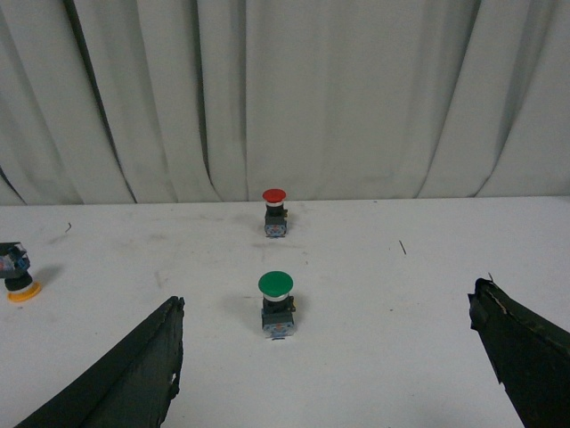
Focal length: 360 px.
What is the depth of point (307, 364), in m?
0.388
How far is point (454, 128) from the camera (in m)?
0.606
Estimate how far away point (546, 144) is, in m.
0.627
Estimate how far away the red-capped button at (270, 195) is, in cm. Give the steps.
Physical size ~ 3.7 cm
Opposite edges: (262, 195), (285, 195)
Size in pixels = 285 - 262 = 23 px
Distance = focal length * physical size / size in pixels = 360 * 3.7 / 23 = 57.9 cm
